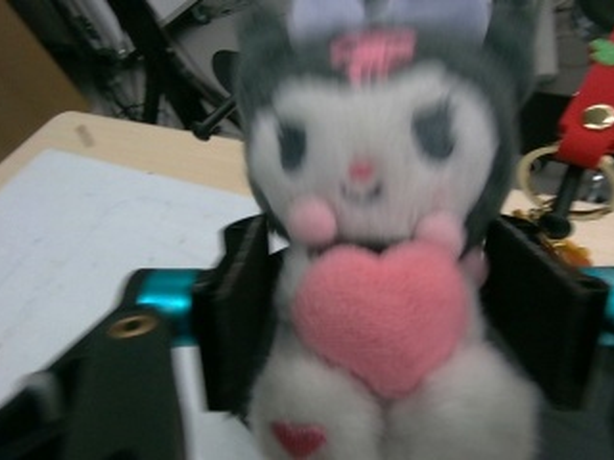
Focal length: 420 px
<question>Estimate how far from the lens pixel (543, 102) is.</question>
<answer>0.121 m</answer>
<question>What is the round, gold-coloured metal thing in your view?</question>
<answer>A key ring</answer>
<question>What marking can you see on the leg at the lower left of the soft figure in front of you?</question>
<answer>It has a small dark pink or red heart on it.</answer>
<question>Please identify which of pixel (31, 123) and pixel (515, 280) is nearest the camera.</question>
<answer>pixel (515, 280)</answer>
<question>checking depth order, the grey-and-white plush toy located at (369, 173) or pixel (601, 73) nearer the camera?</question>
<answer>the grey-and-white plush toy located at (369, 173)</answer>
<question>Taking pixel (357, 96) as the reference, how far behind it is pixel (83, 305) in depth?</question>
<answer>0.299 m</answer>
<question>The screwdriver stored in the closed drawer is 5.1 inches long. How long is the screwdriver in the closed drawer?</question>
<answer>5.1 inches</answer>
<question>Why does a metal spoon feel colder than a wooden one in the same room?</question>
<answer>Metal conducts heat away from the hand faster than wood does.</answer>
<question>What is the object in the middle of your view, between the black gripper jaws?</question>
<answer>A plush toy</answer>
